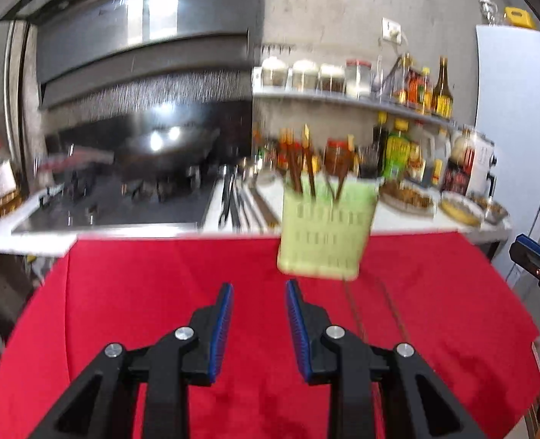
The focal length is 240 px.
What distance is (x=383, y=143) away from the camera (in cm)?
79.1

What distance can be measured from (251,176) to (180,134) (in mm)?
289

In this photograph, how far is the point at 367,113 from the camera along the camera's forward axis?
0.77 metres

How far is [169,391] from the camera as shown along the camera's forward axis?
0.04m

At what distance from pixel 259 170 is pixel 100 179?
0.64 metres

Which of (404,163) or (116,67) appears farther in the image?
(404,163)

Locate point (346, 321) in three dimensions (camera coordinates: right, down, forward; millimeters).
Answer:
(107, 139, 289)

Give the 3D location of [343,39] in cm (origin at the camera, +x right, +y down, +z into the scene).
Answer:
(27.0, -64.4, 62.3)

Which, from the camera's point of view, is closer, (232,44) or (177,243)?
(177,243)

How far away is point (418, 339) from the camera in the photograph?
25.2 cm

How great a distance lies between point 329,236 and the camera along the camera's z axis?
34.1 cm

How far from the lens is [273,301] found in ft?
1.06

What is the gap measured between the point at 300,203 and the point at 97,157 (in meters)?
0.43

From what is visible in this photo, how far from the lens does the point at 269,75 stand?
0.60 m

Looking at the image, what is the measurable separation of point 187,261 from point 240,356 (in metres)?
0.20

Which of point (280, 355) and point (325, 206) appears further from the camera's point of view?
point (325, 206)

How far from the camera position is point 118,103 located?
65.7 centimetres
